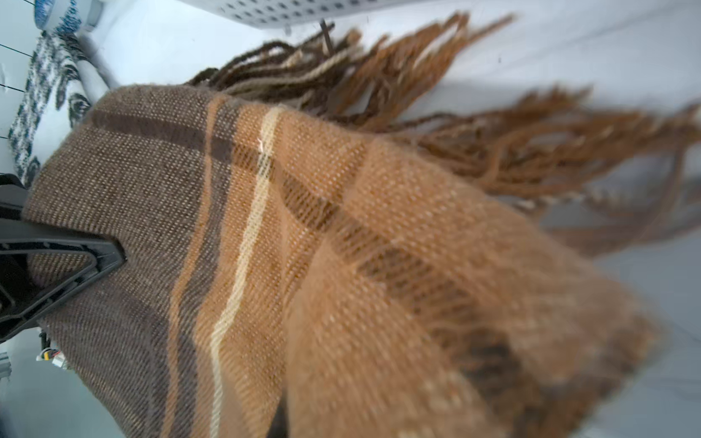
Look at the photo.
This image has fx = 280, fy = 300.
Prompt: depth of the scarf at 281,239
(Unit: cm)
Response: 11.1 centimeters or so.

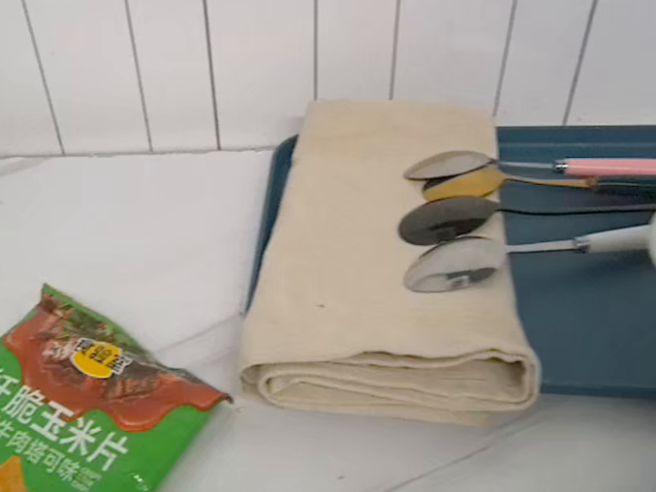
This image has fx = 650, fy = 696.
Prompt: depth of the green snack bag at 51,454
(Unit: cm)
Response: 27.4 centimeters or so.

